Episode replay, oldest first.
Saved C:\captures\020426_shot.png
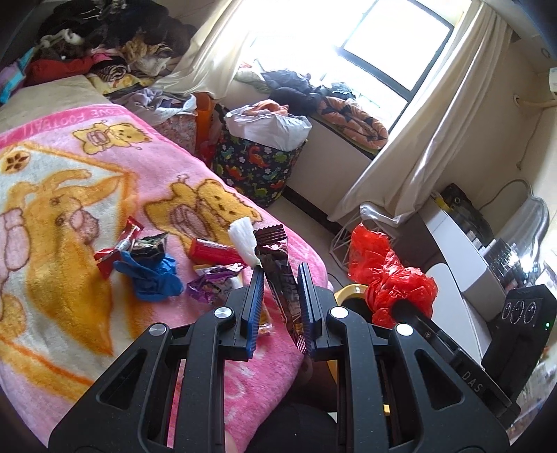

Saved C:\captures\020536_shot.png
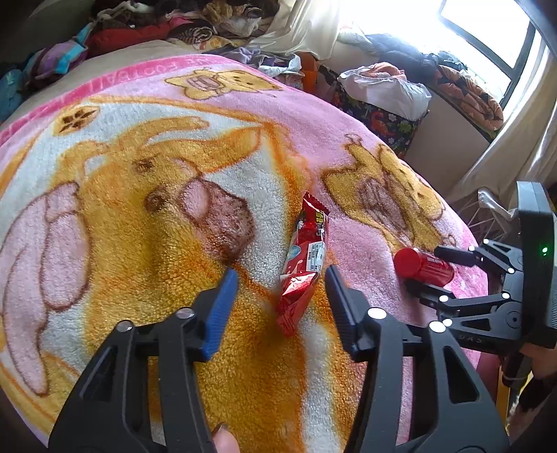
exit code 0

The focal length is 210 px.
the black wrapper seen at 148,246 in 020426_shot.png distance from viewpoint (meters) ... 0.22
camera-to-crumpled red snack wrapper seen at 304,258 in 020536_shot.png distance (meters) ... 0.13
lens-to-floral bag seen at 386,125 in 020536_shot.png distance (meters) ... 0.88
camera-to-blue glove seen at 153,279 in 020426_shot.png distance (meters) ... 0.21
